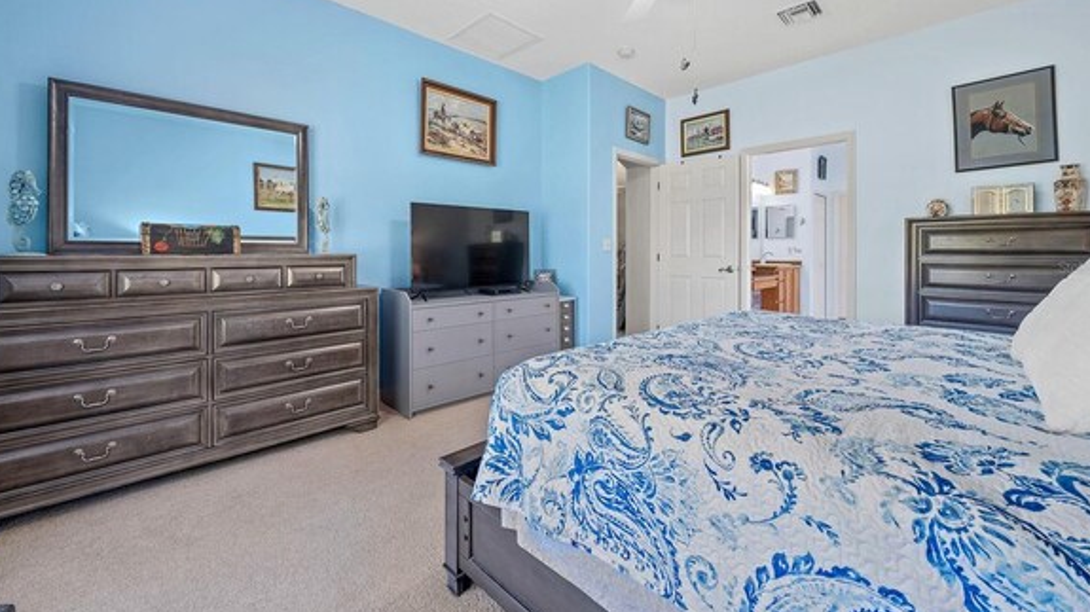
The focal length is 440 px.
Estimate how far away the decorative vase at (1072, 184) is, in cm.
283.2
